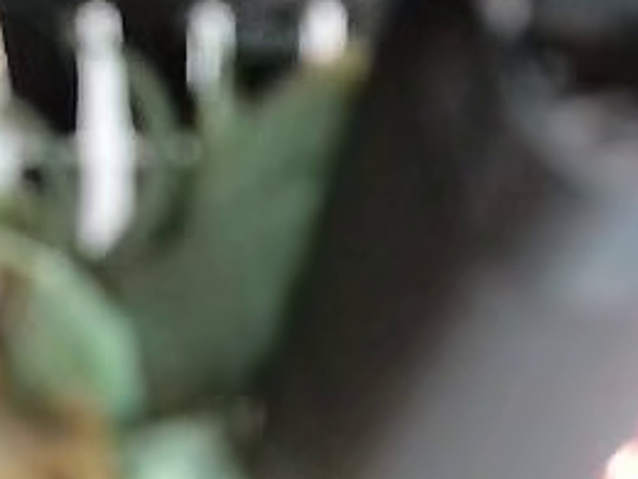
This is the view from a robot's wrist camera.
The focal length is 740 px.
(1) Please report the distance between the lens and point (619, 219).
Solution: 7.8 cm
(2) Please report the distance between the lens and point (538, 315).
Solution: 8.5 cm
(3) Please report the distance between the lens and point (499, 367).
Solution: 8.9 cm
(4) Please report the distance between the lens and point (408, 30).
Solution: 9.0 cm
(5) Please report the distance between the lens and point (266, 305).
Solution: 11.4 cm
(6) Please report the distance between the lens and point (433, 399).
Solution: 9.4 cm
